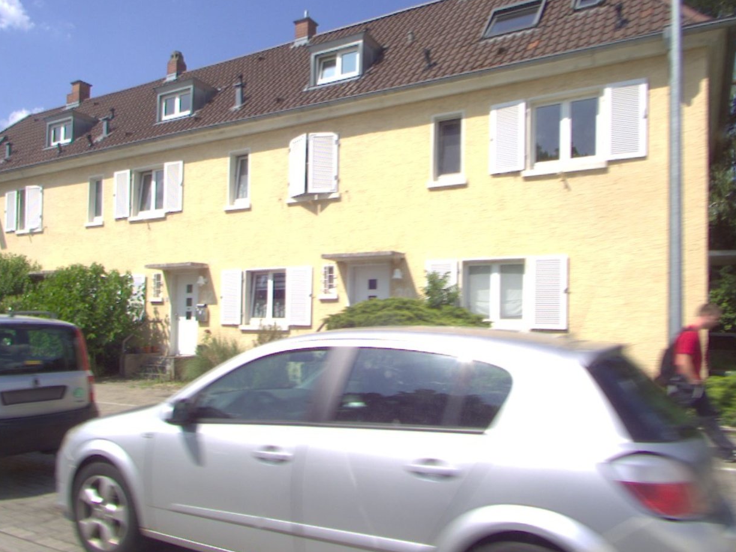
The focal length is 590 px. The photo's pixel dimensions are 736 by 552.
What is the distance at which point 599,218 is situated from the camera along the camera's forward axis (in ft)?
35.3

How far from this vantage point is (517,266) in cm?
1164

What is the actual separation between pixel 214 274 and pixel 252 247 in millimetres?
1380

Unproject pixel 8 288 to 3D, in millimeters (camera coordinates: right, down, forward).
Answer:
(-10622, 340, 17042)

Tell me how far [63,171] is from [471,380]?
62.8ft

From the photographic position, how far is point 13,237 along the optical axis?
64.4 feet

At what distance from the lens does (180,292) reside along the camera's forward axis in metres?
15.9

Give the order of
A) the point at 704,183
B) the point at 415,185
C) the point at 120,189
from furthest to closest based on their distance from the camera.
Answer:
the point at 120,189 → the point at 415,185 → the point at 704,183

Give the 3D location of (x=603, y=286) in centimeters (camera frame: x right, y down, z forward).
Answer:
(419, 19, 1063)

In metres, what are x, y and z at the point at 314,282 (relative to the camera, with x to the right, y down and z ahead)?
(-1.24, 0.16, 13.59)

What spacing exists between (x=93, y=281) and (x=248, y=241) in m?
4.11

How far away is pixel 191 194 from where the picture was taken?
51.6 feet

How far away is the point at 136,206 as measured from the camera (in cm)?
1689

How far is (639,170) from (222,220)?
9.65 m

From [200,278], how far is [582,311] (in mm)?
9474

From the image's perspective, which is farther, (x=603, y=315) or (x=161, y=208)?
(x=161, y=208)

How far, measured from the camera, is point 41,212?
742 inches

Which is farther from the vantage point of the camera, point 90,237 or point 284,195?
point 90,237

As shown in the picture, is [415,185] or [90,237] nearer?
[415,185]

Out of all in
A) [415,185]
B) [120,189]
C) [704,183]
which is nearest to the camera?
[704,183]

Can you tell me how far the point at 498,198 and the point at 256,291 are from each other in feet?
21.0

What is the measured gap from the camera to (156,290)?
16141 millimetres

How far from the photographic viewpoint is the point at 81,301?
1473 centimetres
